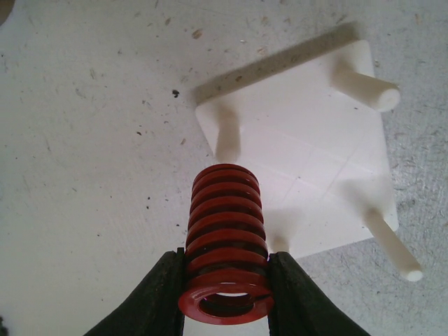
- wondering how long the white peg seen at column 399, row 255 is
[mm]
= 62
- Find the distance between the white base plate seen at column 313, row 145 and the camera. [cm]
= 19.9
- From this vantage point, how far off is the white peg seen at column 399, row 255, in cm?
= 18.4
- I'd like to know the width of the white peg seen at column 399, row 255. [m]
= 0.013
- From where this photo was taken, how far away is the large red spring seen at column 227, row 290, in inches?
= 3.0
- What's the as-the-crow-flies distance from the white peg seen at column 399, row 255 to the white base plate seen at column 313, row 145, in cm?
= 9.5
